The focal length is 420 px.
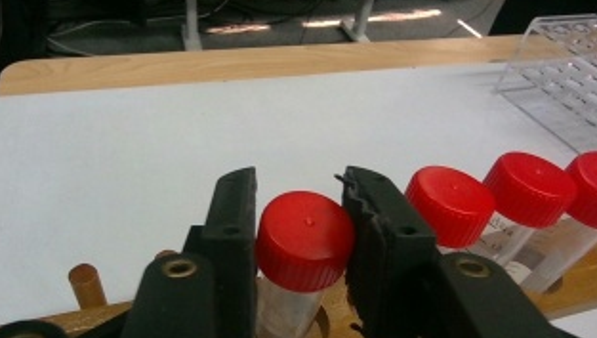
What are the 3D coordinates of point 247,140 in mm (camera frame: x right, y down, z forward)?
(-40, -22, 318)

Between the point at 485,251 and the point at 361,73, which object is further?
the point at 361,73

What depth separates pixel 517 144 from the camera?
36.7 centimetres

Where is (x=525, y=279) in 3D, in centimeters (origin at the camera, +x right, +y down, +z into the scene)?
(7.6, 3.7, 14.4)

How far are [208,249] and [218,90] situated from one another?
0.308 metres

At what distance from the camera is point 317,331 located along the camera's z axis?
0.124 metres

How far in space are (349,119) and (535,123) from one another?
17.4 cm

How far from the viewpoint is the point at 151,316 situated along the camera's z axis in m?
0.054

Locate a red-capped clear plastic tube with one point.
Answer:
(300, 262)

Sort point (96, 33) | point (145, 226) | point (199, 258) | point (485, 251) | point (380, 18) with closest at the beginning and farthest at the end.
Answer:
point (199, 258) → point (485, 251) → point (145, 226) → point (96, 33) → point (380, 18)

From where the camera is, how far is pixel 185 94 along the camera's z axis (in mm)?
350

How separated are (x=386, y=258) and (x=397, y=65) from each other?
1.451 ft

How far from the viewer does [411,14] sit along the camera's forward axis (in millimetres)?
2217

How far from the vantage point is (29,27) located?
130.5cm

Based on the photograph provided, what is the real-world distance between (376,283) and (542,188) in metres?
0.061

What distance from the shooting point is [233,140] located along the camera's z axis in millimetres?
316

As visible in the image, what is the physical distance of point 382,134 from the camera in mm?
350

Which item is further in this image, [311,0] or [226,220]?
[311,0]
